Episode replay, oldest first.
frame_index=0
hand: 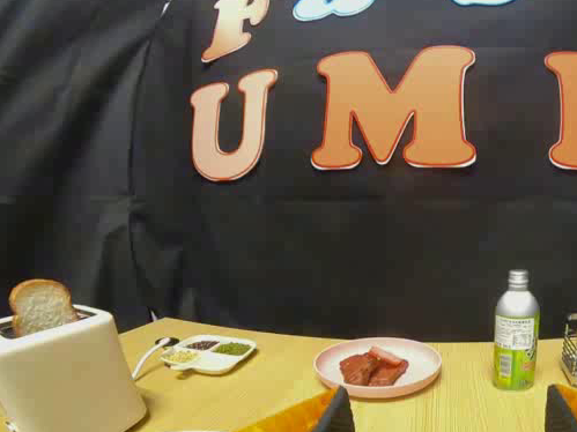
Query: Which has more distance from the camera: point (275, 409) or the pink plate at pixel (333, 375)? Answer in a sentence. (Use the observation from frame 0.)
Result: The pink plate at pixel (333, 375), it's more distant.
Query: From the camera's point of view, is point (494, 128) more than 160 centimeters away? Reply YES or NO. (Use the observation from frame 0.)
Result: NO
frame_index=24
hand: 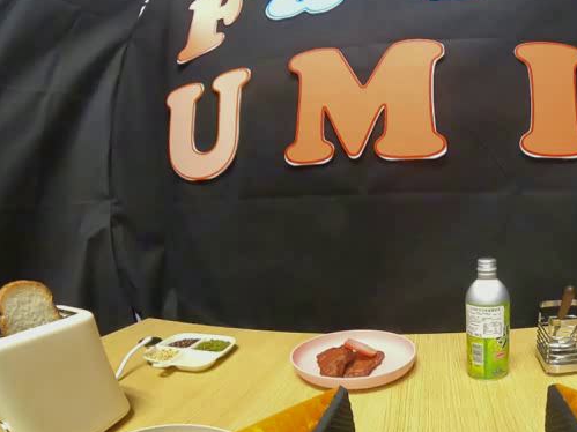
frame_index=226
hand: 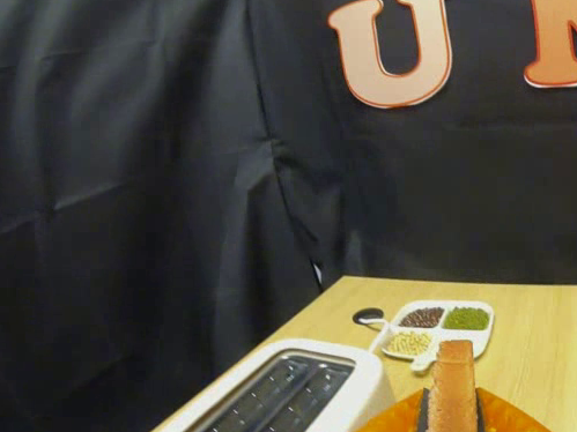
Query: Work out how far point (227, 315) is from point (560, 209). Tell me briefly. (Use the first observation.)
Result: Close to 94.2 centimeters.
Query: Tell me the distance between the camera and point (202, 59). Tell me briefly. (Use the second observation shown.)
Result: Roughly 107.9 centimeters from the viewpoint.
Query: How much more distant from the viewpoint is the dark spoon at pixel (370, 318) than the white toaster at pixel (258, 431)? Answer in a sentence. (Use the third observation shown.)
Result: The dark spoon at pixel (370, 318) is farther by 39.9 centimeters.
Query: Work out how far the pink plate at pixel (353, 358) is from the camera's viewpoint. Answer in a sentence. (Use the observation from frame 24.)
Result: I'd say 55.5 centimeters.
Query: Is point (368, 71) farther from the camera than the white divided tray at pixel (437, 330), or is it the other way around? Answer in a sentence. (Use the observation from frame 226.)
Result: My answer is point (368, 71).
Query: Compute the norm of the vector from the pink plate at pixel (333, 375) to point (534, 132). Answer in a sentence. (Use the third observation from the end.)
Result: I'd say 66.9 centimeters.
